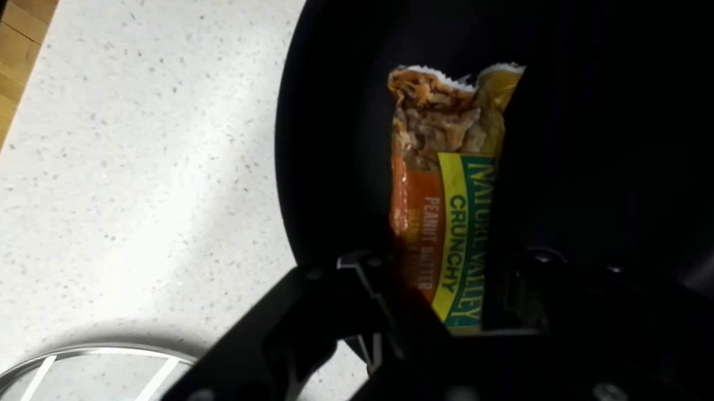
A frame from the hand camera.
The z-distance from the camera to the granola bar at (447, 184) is 0.146 meters.
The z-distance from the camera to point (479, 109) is 0.147 meters.
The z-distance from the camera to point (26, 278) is 0.265 meters.
